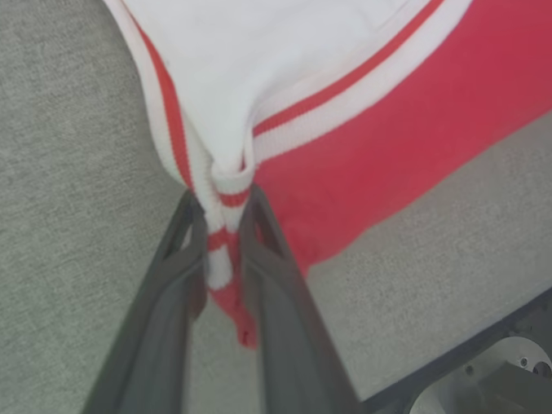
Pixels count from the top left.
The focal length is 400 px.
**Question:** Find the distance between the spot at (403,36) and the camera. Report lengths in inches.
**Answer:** 6

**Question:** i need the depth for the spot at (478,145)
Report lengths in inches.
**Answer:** 7

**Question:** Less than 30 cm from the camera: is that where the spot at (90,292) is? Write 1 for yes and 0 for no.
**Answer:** 1

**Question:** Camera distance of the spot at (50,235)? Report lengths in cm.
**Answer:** 14

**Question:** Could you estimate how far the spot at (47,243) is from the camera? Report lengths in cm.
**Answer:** 14

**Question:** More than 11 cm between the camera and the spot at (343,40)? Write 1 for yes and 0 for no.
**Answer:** 1

